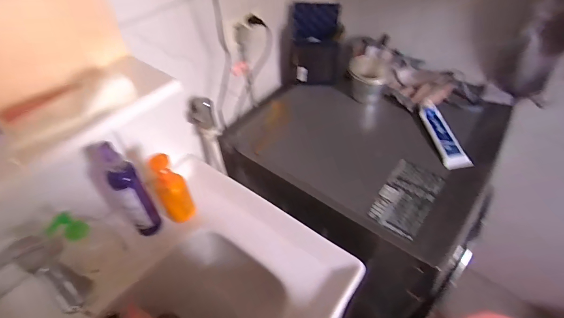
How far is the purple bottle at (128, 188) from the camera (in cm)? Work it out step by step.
Endpoints: (103, 141), (153, 234)
True size ~ 19.0 cm
Apparent size = sqrt((153 - 103)**2 + (234 - 141)**2) = 106 px
Focal length ~ 300 px
Depth = focal length * true size / apparent size = 300 * 19.0 / 106 = 53.8 cm
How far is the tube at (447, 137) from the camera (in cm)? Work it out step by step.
Endpoints: (419, 105), (460, 168)
True size ~ 17.6 cm
Apparent size = sqrt((460 - 419)**2 + (168 - 105)**2) = 75 px
Depth = focal length * true size / apparent size = 300 * 17.6 / 75 = 70.4 cm
